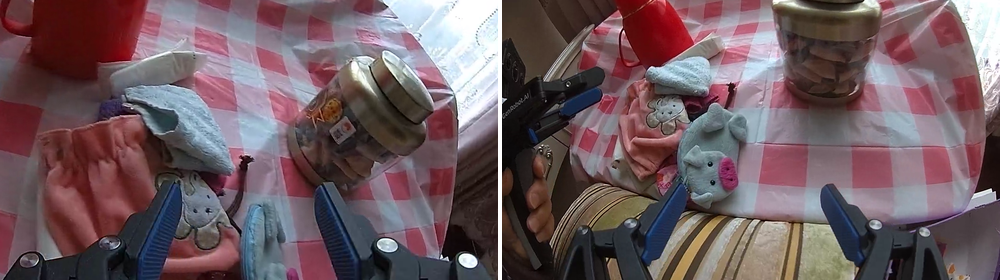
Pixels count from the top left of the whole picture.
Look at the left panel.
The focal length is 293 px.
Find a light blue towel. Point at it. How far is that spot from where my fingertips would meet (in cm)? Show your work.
Where the fingertips would meet: at (245, 185), depth ≈ 13.1 cm
Light blue towel: at (190, 129), depth ≈ 20.7 cm
Ahead = object depth - fingertip depth = 20.7 - 13.1 = 7.6 cm
Right of the fingertips ≈ -3.9 cm
Down from the fingertips ≈ -2.1 cm
Straight-line distance = √(ahead² + right² + down²) = √(7.6² + (-3.9)² + (-2.1)²) = 8.8 cm
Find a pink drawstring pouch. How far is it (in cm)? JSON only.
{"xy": [95, 185], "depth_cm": 17.5}
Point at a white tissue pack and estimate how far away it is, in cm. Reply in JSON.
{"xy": [157, 67], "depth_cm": 31.3}
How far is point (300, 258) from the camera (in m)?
0.285
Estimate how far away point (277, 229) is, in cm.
26.9
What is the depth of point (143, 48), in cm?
36.7
